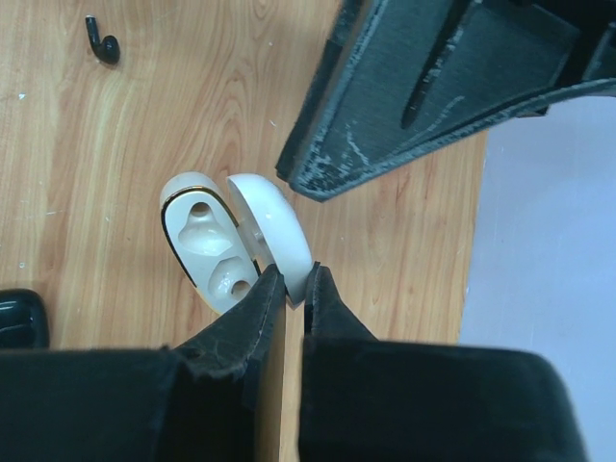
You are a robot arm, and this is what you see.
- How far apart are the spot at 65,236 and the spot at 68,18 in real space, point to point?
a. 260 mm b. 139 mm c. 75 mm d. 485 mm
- b
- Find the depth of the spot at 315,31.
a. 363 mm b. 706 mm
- a
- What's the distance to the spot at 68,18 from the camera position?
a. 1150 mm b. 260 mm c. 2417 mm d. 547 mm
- b
